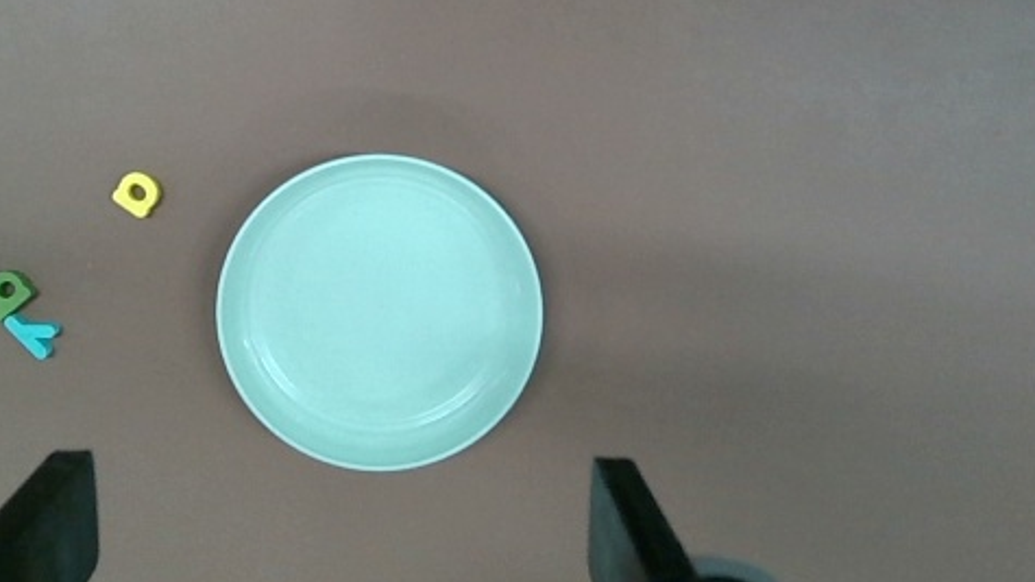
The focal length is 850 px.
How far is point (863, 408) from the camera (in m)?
0.55
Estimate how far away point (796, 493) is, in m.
0.55
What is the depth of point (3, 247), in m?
0.54
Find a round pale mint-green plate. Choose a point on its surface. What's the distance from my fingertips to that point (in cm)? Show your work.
Where the fingertips would meet: pixel (351, 476), depth ≈ 16.4 cm
Round pale mint-green plate: pixel (380, 295), depth ≈ 53.6 cm
Forward = object depth - fingertip depth = 53.6 - 16.4 = 37.2 cm
Right of the fingertips ≈ -0.6 cm
Down from the fingertips ≈ 2.0 cm
Straight-line distance = √(forward² + right² + down²) = √(37.2² + (-0.6)² + 2.0²) = 37.3 cm
